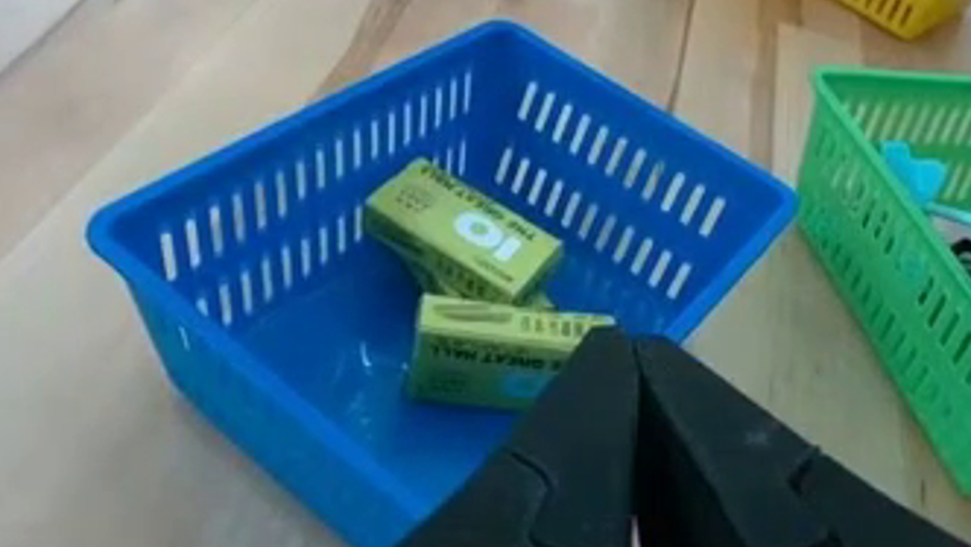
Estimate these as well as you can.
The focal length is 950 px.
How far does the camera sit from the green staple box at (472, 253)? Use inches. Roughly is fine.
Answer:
11 in
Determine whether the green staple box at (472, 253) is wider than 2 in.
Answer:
no
